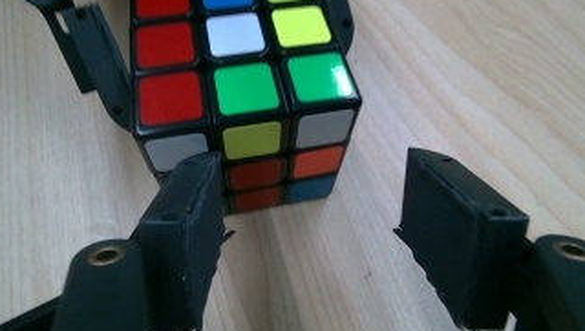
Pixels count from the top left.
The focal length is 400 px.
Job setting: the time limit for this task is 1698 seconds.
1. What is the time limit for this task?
The time limit is 1698 seconds.
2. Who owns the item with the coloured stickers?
The photo can't show who owns it.
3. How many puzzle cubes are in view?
There is one puzzle cube in view.
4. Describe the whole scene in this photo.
A scrambled puzzle cube with coloured stickers sits on a light wood-grain surface. Black gripper parts reach in from the lower left and lower right, and more black parts are visible around the cube near the top.
5. Camera distance of pixel 322,128, in mm? Format: JSON
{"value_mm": 91}
